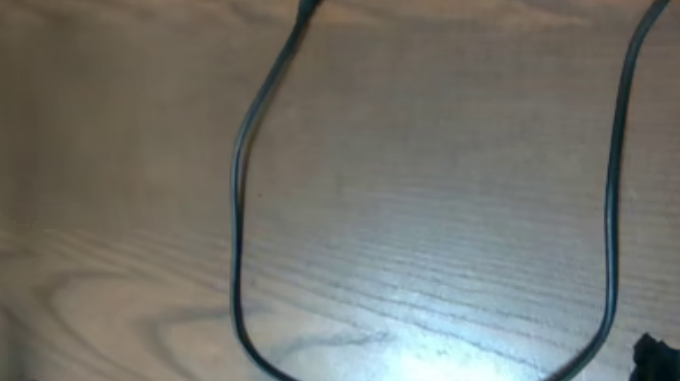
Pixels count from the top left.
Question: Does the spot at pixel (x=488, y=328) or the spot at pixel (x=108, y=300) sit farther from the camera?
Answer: spot at pixel (x=108, y=300)

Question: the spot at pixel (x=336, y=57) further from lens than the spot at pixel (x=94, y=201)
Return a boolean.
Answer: False

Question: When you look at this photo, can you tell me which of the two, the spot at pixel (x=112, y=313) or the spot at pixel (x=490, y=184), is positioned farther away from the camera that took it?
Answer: spot at pixel (x=112, y=313)

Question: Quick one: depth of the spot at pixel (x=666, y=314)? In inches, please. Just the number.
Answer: 10.8

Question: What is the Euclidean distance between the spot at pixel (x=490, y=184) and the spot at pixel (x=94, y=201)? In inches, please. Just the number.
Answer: 11.3

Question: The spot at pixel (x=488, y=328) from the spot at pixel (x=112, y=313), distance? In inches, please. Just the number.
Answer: 10.9

